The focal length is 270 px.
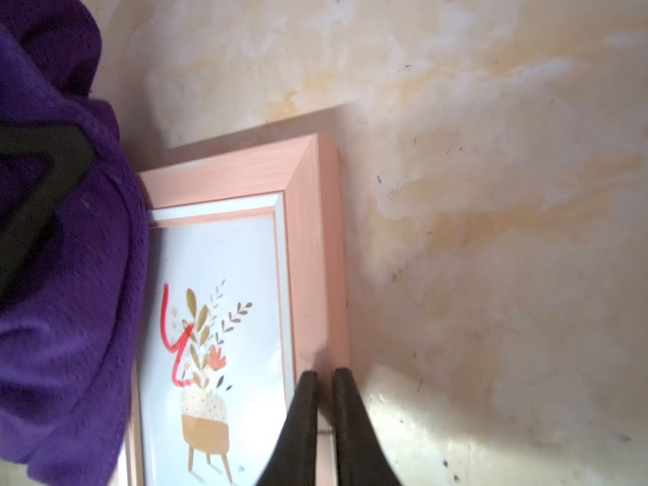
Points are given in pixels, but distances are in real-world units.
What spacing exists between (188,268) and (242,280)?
0.032 m

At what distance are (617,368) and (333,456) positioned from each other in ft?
0.300

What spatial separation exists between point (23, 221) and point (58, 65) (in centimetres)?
6.6

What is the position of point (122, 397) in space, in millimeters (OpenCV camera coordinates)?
(-99, 71, 134)

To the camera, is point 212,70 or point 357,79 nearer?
point 357,79

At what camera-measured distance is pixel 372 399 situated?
0.364 feet

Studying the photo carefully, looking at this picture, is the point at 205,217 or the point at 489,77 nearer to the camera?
the point at 489,77

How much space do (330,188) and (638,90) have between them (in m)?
0.096

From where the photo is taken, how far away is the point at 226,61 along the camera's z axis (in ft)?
0.440

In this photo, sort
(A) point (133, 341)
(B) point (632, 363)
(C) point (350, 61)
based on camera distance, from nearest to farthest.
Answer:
1. (B) point (632, 363)
2. (C) point (350, 61)
3. (A) point (133, 341)

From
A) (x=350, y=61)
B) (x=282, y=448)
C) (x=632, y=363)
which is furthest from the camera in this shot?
(x=350, y=61)

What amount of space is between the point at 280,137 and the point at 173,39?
89 mm

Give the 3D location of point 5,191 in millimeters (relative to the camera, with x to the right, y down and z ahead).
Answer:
(-114, -17, 96)

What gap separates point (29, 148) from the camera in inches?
3.73

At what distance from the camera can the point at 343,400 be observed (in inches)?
2.99

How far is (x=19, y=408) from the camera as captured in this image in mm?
113

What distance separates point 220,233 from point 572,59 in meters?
0.141

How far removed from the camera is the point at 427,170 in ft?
0.333

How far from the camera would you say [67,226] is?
0.107 meters

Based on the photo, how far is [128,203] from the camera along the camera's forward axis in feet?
0.403

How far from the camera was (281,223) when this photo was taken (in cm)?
10.5

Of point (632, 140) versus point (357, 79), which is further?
point (357, 79)

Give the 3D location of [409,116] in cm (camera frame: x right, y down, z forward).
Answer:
(3.2, -4.5, 10.4)
